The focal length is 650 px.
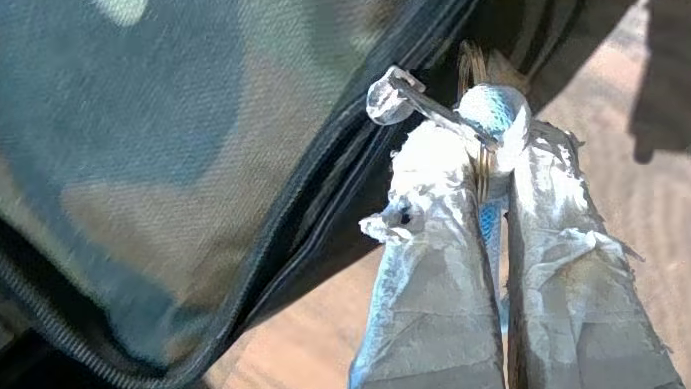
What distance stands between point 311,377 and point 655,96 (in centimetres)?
32.6

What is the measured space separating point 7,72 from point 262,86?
3.59 inches

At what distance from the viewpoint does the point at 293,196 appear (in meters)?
0.160

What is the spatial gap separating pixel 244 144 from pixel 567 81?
19.2 centimetres

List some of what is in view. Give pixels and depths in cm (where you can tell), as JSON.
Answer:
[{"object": "bag", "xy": [139, 63], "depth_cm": 17.5}, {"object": "blue-and-white zip pull tag", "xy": [495, 112]}]

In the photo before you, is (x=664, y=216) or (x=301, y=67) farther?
(x=664, y=216)

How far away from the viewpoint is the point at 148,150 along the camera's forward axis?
18.5 centimetres

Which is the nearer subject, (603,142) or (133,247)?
(133,247)

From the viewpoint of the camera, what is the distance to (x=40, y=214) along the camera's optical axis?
0.219 m

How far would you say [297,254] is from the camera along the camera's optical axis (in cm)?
17.4

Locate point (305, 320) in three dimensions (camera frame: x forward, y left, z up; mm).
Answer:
(467, 27, -89)

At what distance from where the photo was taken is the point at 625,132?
297mm

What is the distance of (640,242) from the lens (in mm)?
315

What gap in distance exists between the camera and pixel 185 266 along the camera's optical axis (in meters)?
0.197

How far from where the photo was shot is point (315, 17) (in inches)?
5.60

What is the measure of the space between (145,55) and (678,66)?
8.86 inches

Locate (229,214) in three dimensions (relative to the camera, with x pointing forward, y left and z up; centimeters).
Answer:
(18.1, 3.1, -0.5)

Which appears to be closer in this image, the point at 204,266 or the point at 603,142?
the point at 204,266
